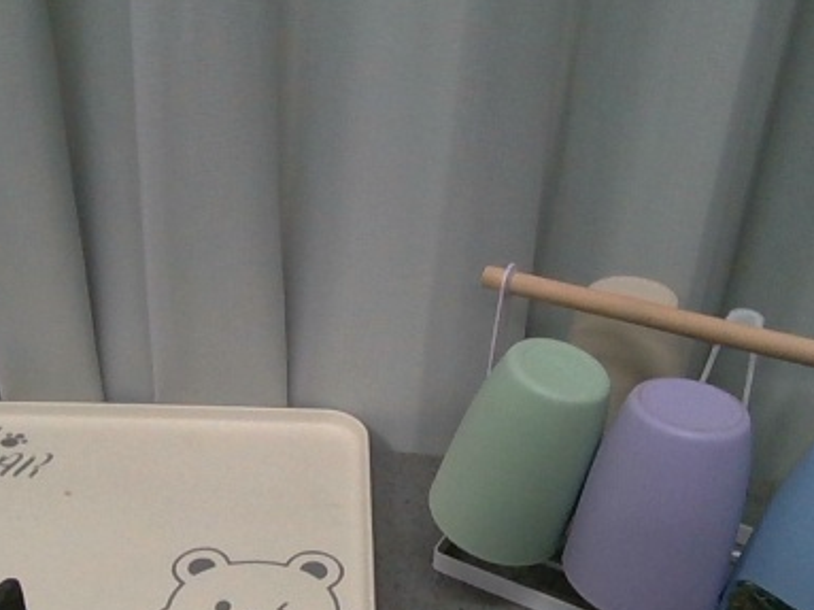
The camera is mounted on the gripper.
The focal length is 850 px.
Could you check whether the cup rack near (538, 587) is right or left of the gripper in this image? right
If the gripper travels 100 millimeters the way it's pointing, do its fingertips stop short of the point level with the cup rack near (538, 587)? Answer yes or no. yes
